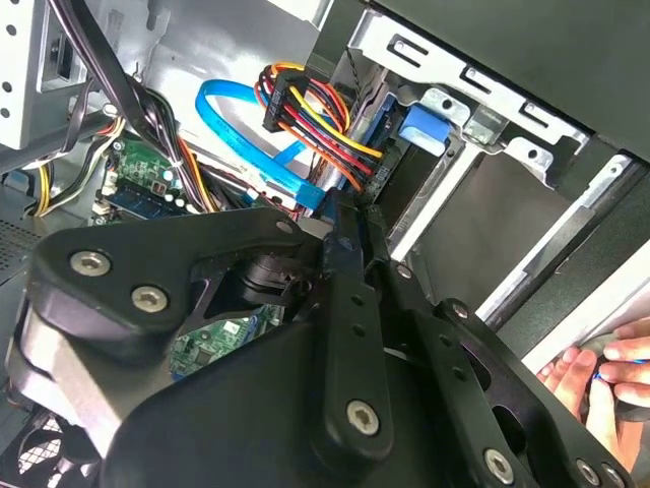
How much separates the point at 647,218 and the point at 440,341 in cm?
9.4

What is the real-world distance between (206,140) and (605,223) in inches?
10.41

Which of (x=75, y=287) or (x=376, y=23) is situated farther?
(x=376, y=23)

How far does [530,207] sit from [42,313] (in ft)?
0.611

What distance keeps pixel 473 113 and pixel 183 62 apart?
8.96 inches

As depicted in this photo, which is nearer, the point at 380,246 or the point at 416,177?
the point at 380,246

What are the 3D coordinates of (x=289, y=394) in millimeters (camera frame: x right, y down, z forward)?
(-6, 26, 69)

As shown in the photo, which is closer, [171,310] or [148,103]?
[171,310]

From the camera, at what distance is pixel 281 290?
11.3 centimetres

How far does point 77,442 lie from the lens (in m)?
0.326

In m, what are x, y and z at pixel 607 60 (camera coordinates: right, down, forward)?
(0.081, -0.052, 0.113)

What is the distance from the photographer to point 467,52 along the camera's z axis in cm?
11.6

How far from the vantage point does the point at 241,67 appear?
0.932 feet

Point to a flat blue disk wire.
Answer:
(254, 143)

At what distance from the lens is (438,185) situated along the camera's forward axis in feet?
0.506

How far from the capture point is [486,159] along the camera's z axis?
0.270 m

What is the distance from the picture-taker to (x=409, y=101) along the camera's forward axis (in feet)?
0.453

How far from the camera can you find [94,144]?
297mm
